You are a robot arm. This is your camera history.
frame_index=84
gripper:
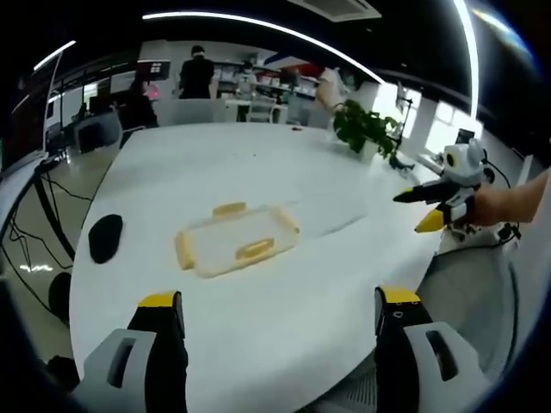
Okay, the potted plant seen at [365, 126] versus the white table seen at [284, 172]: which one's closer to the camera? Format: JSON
{"answer": "white table"}
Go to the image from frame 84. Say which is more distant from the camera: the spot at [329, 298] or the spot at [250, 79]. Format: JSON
{"answer": "spot at [250, 79]"}
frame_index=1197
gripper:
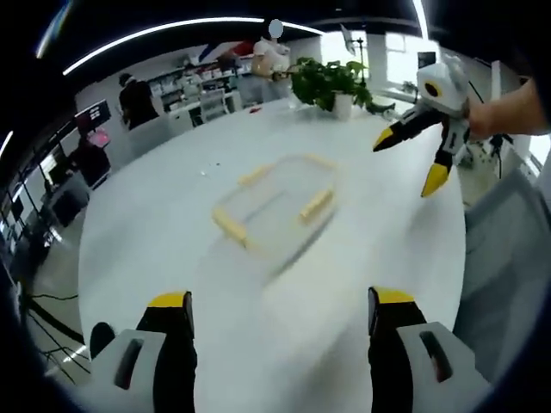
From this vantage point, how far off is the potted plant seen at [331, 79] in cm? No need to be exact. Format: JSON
{"answer_cm": 58}
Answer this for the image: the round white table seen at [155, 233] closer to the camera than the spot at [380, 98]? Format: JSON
{"answer": true}
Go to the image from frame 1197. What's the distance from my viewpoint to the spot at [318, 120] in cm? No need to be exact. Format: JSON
{"answer_cm": 68}
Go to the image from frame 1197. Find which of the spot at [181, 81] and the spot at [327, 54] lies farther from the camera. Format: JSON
{"answer": "spot at [327, 54]"}
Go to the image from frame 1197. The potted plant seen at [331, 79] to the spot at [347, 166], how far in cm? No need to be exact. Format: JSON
{"answer_cm": 46}
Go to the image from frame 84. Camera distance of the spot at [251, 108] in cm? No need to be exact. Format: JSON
{"answer_cm": 277}
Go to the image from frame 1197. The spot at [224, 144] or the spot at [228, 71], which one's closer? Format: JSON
{"answer": "spot at [224, 144]"}
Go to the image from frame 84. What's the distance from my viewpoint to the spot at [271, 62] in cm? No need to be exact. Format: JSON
{"answer_cm": 378}
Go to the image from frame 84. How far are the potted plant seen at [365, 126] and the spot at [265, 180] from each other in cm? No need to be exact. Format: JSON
{"answer_cm": 60}
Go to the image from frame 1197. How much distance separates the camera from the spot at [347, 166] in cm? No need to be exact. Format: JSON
{"answer_cm": 39}
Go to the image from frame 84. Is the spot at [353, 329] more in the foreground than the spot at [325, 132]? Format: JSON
{"answer": true}
